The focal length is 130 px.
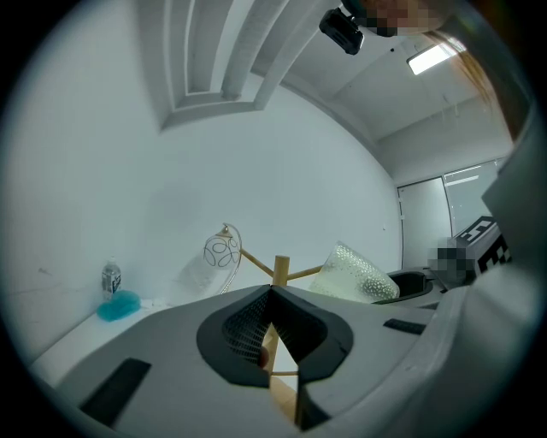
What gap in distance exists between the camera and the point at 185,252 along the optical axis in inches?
19.05

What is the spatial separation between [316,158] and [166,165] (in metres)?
0.963

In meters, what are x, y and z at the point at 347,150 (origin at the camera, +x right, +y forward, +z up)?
(0.785, 1.171, 0.711)

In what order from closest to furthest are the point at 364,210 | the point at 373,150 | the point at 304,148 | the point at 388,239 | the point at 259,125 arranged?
the point at 259,125
the point at 304,148
the point at 364,210
the point at 388,239
the point at 373,150

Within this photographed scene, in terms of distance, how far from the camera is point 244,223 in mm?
618

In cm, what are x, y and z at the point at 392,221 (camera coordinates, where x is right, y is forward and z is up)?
(186.1, 159.2, -6.1)

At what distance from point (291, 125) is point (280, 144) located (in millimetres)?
245

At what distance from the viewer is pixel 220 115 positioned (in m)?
0.622

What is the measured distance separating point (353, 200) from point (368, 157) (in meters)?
0.968

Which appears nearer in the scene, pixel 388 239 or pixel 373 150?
pixel 388 239

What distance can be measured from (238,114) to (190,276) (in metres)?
0.945

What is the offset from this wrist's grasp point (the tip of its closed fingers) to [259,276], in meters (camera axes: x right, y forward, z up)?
(-0.078, 0.509, -0.244)

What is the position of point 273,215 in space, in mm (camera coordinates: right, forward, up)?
(-1, 690, 16)

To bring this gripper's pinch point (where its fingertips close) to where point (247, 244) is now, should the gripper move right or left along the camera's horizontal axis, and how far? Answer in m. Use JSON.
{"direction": "left", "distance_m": 0.133}

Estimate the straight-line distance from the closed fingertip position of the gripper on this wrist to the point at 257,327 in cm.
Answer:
4.6

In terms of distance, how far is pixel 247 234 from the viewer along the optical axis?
0.617 metres

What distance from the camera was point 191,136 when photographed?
21.31 inches

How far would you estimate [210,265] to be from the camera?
1.269 ft

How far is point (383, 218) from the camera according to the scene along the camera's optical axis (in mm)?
1392

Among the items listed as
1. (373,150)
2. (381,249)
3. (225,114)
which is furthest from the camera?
(373,150)

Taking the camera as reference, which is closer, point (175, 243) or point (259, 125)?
point (175, 243)

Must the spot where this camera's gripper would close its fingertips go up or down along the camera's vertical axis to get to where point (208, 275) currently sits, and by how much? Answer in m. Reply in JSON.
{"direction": "down", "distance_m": 0.201}

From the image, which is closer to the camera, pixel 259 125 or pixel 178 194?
pixel 178 194

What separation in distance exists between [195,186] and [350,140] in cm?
166.4

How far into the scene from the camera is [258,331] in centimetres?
7.4

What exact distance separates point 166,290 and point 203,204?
1.379ft

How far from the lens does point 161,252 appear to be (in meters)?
0.437
